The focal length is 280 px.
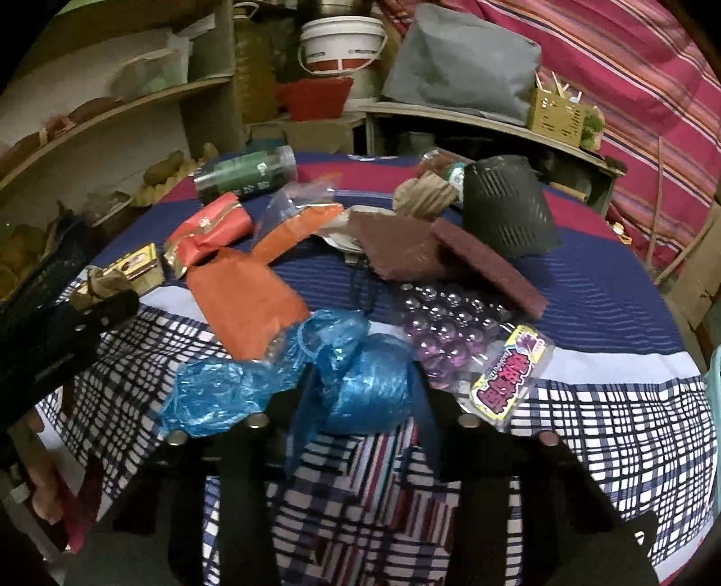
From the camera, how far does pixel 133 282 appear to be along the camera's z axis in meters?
0.184

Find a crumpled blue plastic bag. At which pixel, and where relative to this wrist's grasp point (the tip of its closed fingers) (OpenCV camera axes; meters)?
[361, 383], offset (-0.001, -0.002, -0.024)

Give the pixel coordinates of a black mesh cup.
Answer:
(509,212)

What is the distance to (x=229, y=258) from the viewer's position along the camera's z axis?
204mm

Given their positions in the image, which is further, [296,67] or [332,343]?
[296,67]

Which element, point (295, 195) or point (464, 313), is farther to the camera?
point (295, 195)

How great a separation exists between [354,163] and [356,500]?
387 millimetres

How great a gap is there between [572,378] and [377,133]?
77.8cm

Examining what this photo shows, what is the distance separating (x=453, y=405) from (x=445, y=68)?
2.802ft

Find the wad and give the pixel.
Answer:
(106, 286)

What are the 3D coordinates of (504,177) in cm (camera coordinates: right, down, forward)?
(9.9, -8.2, 16.2)

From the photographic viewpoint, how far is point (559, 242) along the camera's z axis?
0.517ft

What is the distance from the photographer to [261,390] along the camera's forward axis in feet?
0.346

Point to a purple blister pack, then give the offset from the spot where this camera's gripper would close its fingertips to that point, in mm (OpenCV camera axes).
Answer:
(451,329), offset (49, -18, 21)

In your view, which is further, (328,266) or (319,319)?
(328,266)

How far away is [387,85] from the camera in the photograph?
73.4 cm

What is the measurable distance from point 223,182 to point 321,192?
148mm

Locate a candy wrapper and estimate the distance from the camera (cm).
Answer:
(509, 379), 12.8 cm

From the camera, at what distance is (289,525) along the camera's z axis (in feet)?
0.280

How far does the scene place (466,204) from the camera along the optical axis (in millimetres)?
195

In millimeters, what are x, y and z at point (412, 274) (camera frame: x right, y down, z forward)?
(31, -13, 167)

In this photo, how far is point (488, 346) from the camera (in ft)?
0.471
